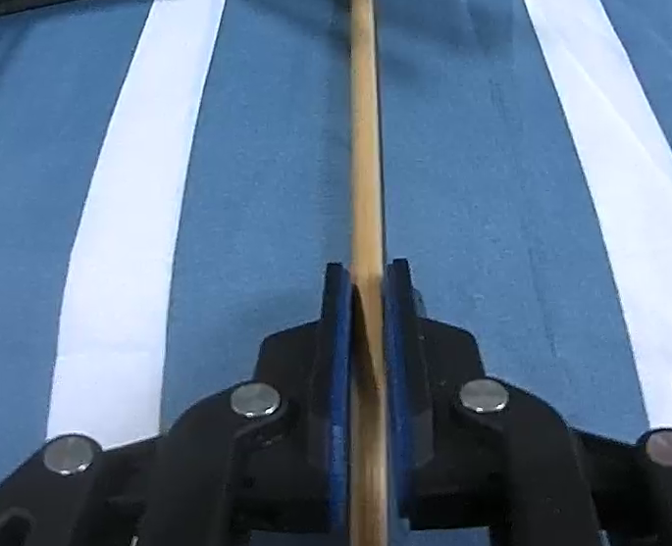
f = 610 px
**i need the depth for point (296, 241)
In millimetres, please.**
Roughly 144mm from the viewpoint.

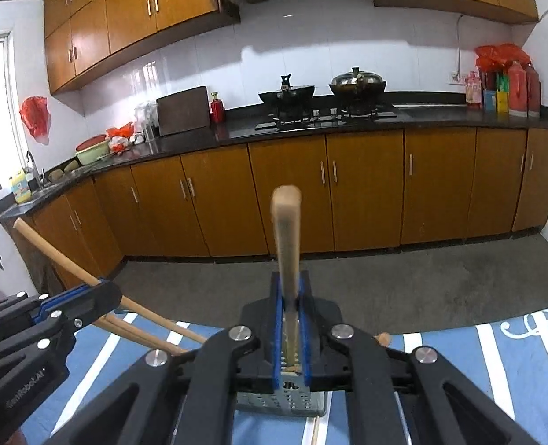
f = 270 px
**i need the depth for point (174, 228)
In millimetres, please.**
Roughly 1603mm from the viewpoint.

